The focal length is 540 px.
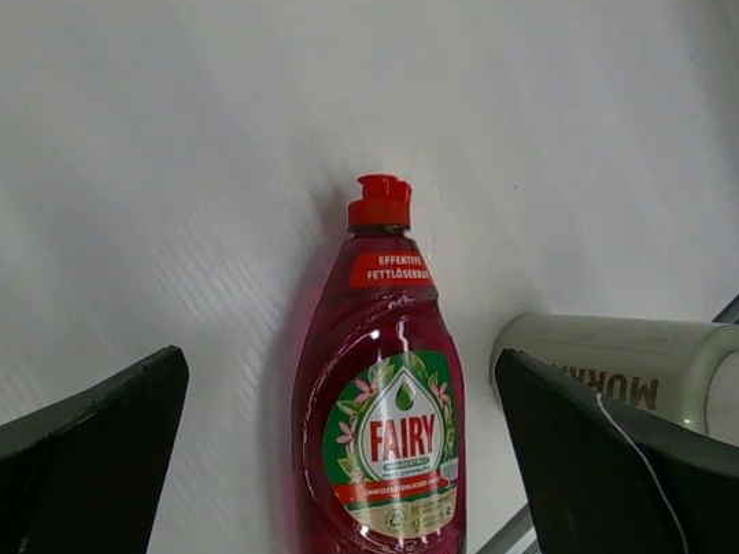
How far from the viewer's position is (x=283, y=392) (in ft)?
0.87

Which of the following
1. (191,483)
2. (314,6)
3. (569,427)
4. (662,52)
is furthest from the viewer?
(662,52)

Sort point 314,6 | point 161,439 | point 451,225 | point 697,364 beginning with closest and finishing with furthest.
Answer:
1. point 161,439
2. point 697,364
3. point 314,6
4. point 451,225

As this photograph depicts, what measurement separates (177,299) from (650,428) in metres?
0.20

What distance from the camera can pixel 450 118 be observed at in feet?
1.03

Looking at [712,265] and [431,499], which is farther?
[712,265]

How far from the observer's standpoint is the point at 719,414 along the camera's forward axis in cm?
21.3

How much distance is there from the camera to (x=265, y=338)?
26.1cm

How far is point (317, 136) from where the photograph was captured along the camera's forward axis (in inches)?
10.89

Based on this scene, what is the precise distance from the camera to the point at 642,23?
0.39 m

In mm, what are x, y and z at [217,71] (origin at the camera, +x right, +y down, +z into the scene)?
(-73, -98, 254)

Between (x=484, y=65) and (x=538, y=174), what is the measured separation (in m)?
0.07

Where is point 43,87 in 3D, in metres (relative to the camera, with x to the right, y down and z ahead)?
(-0.137, -0.080, 0.221)

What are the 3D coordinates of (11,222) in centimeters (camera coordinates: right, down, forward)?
(-14.7, -2.2, 21.4)

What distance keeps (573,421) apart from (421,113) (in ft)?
0.78

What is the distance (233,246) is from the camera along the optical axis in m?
0.26

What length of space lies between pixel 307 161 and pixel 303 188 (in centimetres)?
1.4

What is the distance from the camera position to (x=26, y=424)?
8.8 cm

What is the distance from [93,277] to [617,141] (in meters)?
0.34

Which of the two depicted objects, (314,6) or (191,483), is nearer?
(191,483)

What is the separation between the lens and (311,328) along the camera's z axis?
0.811 feet

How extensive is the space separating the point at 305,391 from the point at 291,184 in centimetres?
10.3

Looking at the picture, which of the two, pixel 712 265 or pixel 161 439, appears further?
pixel 712 265
